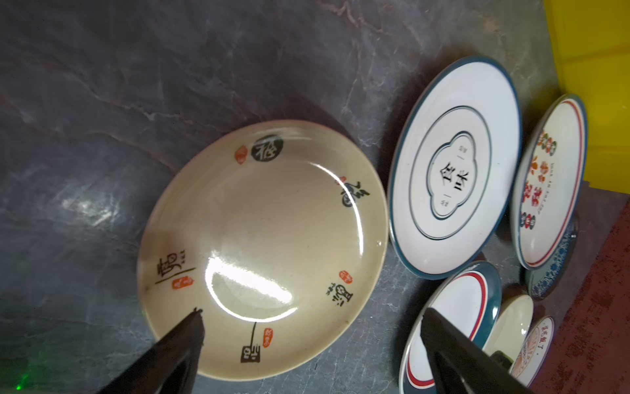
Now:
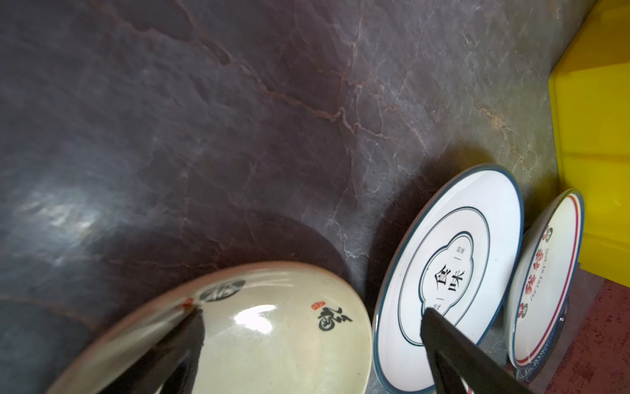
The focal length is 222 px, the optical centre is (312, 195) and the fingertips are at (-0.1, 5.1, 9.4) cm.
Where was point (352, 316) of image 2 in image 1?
[369, 189]
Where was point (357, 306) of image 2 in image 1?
[373, 177]
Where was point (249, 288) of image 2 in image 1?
[286, 152]
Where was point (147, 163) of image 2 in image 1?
[204, 41]
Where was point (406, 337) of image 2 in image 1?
[420, 230]
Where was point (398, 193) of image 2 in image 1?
[401, 88]
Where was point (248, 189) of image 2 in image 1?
[277, 71]
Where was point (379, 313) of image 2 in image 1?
[391, 200]
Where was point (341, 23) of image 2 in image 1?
out of view
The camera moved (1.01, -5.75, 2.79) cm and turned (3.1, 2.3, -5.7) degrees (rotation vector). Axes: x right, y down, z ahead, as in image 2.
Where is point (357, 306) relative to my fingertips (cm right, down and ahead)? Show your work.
In image 1: (373, 177)
Lens distortion: small
With the camera's turn undone = (373, 177) rotated by (-3.1, -2.3, 5.7) degrees = (364, 195)
Shift in y = 195 - 306 = -111 px
Pixels from centre = 195 - 195 = 0 px
Depth = (focal length * move down - pixels from centre * move ahead) / shift = (222 * (-5.75) - 0 * 2.79) / (-111) = (-1276.5 - 0) / (-111) = -1276.5 / (-111) = 11.5 cm
Right of the camera: about 2.3 cm
Down from the camera: about 5.4 cm
Offset = (right, down, depth) - fingertips = (2.3, 5.4, 11.5) - (-0.1, 5.1, 9.4) = (2.4, 0.3, 2.1) cm
Is that point where the fingertips would close? no
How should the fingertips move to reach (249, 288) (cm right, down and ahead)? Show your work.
In image 1: (286, 152)
Lens distortion: small
With the camera's turn undone = (286, 152) rotated by (-3.1, -2.3, 5.7) degrees = (281, 161)
Shift in y = 161 - 288 = -127 px
Pixels from centre = 161 - 195 = -34 px
Depth = (focal length * move down - pixels from centre * move ahead) / shift = (222 * (-5.75) - (-34) * 2.79) / (-127) = (-1276.5 - (-94.86)) / (-127) = -1181.64 / (-127) = 9.3 cm
Right of the camera: about -2.7 cm
Down from the camera: about 3.7 cm
Offset = (right, down, depth) - fingertips = (-2.7, 3.7, 9.3) - (-0.1, 5.1, 9.4) = (-2.6, -1.4, -0.1) cm
Is that point where the fingertips would close? maybe
